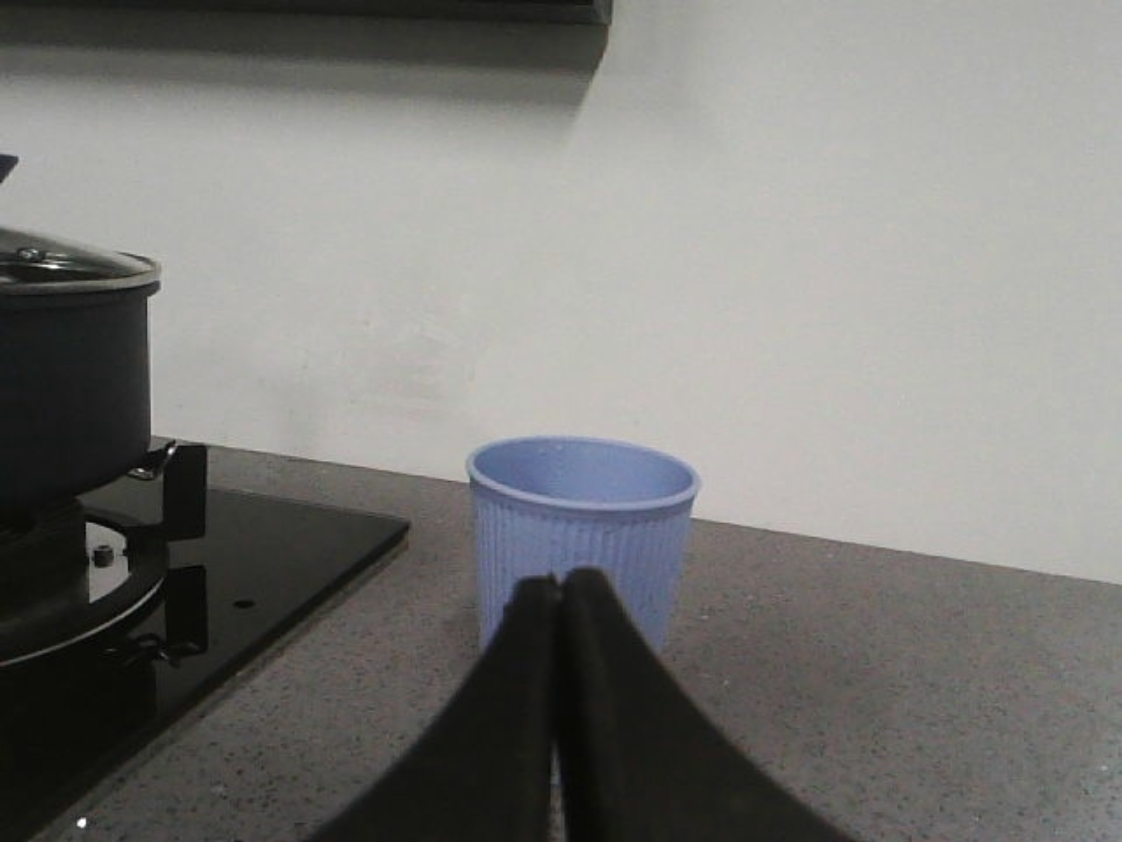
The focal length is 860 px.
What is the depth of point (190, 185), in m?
0.613
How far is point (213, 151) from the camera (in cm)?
60.5
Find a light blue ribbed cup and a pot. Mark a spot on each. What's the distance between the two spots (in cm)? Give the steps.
Light blue ribbed cup: at (563, 530), depth: about 26.2 cm
Pot: at (76, 402), depth: about 34.8 cm
Offset in the image plane: about 20.0 cm
Depth offset = 34.8 - 26.2 = 8.6 cm
Total distance = sqrt(offset in the image plane^2 + depth offset^2) = sqrt(20.0^2 + 8.6^2) = 21.8 cm
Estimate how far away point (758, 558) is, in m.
0.514
